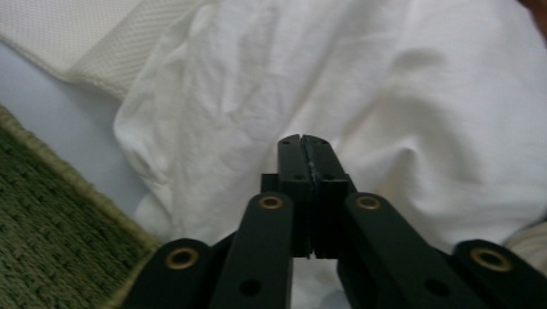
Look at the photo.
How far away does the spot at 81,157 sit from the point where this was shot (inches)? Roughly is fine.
Around 9 in.
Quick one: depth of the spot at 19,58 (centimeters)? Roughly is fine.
Around 26 cm.
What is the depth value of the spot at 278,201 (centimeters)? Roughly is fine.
Around 8 cm.
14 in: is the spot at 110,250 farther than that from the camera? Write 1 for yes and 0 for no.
0
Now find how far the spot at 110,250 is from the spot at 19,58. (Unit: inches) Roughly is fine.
Around 8 in.
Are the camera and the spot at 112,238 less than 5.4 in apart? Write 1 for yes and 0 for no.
0
